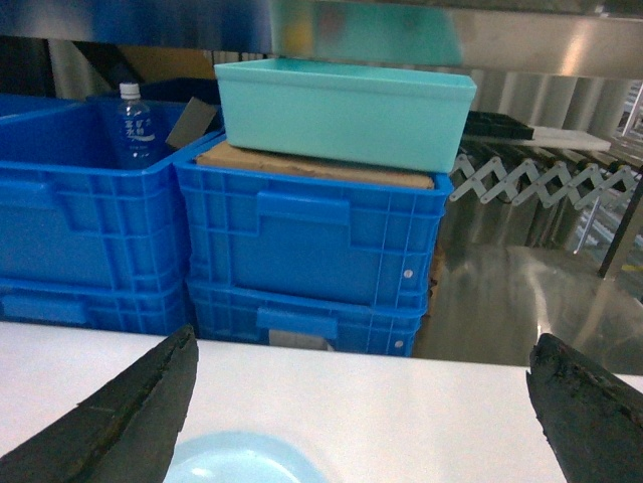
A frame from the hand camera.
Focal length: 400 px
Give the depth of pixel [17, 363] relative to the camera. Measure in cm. Estimated at 45.0 centimetres.
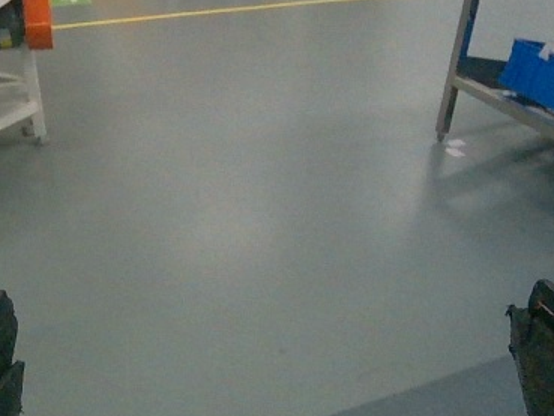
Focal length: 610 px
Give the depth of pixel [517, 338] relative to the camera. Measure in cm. Estimated at 10.8 centimetres.
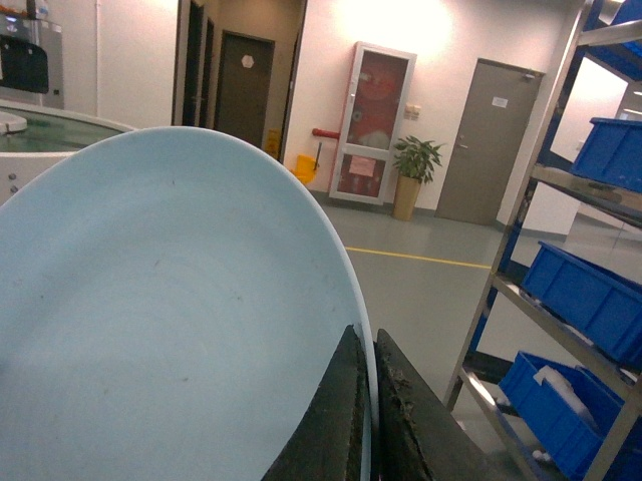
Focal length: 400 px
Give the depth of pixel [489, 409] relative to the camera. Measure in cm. Estimated at 144.1 centimetres.
